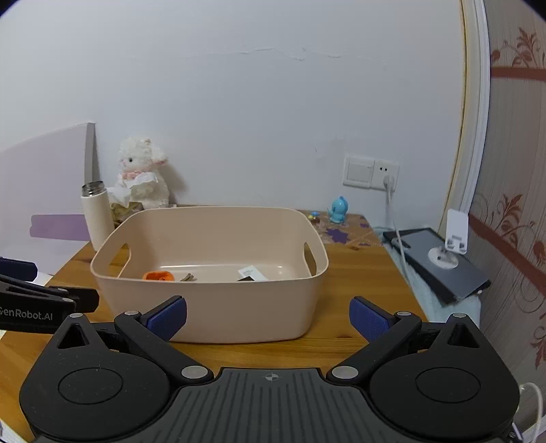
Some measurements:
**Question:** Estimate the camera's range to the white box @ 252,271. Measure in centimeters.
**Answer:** The camera is 44.1 cm from the white box @ 252,271.

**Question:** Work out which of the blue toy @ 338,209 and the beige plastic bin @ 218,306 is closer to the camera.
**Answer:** Should be the beige plastic bin.

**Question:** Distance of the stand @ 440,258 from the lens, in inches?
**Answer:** Its depth is about 23.5 in.

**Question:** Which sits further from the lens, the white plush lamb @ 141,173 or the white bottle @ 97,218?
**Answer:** The white plush lamb sits farther back.

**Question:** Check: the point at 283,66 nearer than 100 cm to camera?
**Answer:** yes

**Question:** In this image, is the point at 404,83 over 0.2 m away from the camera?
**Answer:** yes

